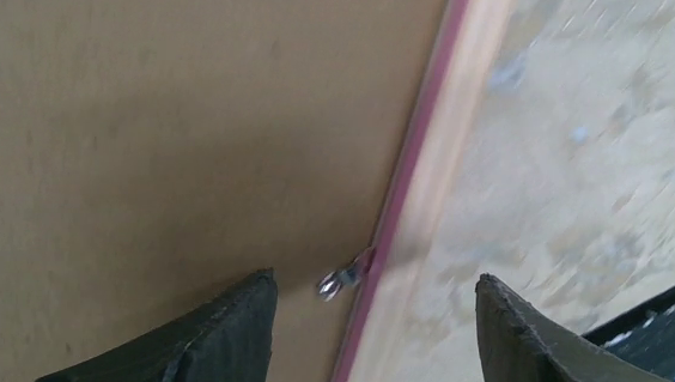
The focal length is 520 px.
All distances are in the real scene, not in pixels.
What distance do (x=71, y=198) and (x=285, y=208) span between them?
0.052 m

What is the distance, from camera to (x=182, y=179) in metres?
0.137

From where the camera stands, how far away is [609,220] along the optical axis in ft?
0.723

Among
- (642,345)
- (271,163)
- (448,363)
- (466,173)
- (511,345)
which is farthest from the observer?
(642,345)

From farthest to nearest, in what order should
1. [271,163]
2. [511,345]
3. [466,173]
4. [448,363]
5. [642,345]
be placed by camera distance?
[642,345] > [448,363] > [466,173] > [271,163] > [511,345]

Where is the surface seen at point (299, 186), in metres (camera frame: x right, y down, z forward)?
(-0.010, -0.001, 0.149)

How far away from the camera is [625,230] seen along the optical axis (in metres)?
0.227

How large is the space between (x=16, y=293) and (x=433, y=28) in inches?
5.03

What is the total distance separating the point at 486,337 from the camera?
122 mm

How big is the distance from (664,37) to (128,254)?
0.211m

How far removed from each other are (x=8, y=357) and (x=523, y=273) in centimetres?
17.7

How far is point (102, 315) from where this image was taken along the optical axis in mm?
141

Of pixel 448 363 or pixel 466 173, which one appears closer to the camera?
pixel 466 173

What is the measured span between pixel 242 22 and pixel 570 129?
0.133 metres

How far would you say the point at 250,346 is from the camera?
0.123 meters

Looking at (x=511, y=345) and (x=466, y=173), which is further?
(x=466, y=173)

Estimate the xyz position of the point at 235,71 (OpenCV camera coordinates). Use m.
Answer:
(-0.025, -0.030, 0.133)

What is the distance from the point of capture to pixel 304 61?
13.8 centimetres

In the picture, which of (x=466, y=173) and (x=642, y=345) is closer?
(x=466, y=173)

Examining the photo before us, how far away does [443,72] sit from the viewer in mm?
155

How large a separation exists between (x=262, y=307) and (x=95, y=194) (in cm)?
4.8

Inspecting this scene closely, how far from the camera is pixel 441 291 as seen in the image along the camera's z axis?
19.8cm

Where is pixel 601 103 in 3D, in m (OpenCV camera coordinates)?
(0.106, -0.035, 0.195)
